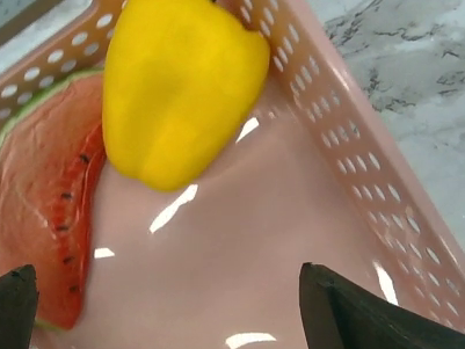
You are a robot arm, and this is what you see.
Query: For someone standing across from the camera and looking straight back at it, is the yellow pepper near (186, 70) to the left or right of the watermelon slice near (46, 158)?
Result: left
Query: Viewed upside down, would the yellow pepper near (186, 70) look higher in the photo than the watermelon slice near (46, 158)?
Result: no
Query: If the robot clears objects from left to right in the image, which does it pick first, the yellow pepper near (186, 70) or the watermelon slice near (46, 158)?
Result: the watermelon slice
